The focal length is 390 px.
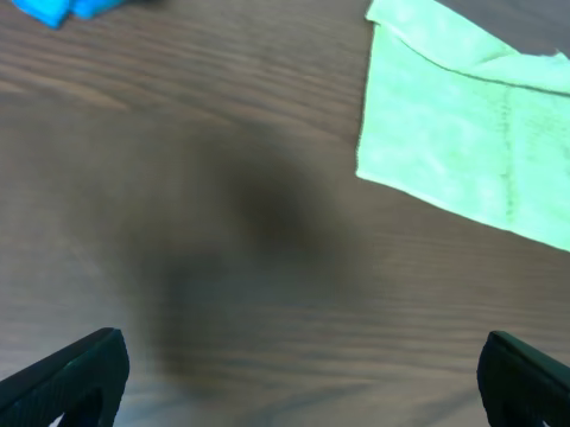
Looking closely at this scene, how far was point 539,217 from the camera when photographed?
34.2 cm

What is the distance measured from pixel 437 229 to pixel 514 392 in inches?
9.54

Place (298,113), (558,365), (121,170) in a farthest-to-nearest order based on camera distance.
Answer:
(298,113) → (121,170) → (558,365)

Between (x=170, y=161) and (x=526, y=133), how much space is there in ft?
1.13

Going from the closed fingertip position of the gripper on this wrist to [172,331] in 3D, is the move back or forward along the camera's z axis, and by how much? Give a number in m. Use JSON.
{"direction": "forward", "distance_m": 0.134}

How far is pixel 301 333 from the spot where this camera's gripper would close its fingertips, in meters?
0.16

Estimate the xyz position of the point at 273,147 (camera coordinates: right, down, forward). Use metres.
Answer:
(-0.008, -0.050, 0.293)

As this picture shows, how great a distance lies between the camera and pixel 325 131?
0.31 metres

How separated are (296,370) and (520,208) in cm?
25.1

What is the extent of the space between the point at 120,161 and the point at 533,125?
393 mm

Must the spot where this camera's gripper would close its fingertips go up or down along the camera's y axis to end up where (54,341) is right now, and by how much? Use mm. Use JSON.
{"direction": "down", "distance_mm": 35}

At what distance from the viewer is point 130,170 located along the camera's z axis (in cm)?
25.7

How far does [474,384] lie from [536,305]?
0.09 meters

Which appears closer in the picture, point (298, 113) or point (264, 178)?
point (264, 178)

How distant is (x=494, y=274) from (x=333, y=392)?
0.17 metres

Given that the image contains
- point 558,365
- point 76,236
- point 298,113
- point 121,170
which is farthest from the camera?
point 298,113

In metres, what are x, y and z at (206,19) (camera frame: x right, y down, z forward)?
(-0.065, -0.160, 0.318)

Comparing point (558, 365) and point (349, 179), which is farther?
point (349, 179)

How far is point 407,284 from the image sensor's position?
28.3cm

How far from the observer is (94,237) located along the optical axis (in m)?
0.24

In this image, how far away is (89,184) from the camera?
246mm

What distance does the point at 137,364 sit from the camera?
0.22m

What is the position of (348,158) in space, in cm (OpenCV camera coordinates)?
(5.1, -4.4, 30.8)

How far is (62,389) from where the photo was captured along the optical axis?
0.07m

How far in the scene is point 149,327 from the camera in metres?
0.23

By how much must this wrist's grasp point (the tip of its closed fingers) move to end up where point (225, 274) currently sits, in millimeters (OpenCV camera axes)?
(-41, 5, 154)
